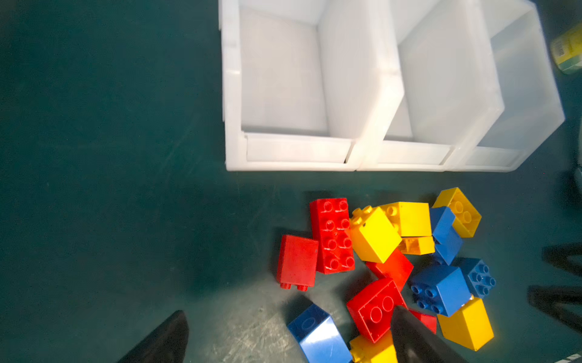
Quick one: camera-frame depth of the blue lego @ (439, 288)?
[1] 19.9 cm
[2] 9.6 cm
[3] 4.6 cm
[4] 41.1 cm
[1] 19.9 cm
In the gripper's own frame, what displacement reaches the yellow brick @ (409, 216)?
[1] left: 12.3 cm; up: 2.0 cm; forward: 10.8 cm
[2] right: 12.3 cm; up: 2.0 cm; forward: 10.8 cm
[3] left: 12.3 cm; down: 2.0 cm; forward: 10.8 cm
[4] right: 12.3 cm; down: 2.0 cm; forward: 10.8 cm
[4] right: 12.3 cm; down: 2.0 cm; forward: 10.8 cm
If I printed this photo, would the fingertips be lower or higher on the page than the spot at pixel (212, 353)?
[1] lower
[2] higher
[2] higher
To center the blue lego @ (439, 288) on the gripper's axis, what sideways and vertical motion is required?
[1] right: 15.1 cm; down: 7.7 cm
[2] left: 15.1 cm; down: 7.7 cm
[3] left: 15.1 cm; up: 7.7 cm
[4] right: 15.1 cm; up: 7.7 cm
[1] right: 15.1 cm; down: 7.7 cm
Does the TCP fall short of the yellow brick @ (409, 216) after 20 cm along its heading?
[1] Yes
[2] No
[2] No
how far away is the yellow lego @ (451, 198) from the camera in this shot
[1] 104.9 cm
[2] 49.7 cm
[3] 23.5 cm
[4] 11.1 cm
[3] 23.5 cm
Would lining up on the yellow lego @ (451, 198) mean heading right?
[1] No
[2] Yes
[2] Yes
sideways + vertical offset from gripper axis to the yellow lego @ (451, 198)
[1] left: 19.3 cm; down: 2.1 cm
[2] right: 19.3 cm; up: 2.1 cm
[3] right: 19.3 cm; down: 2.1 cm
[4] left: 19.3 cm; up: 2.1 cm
[3] right: 19.3 cm; down: 2.1 cm
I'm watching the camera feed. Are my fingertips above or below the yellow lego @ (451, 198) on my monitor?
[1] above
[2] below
[2] below
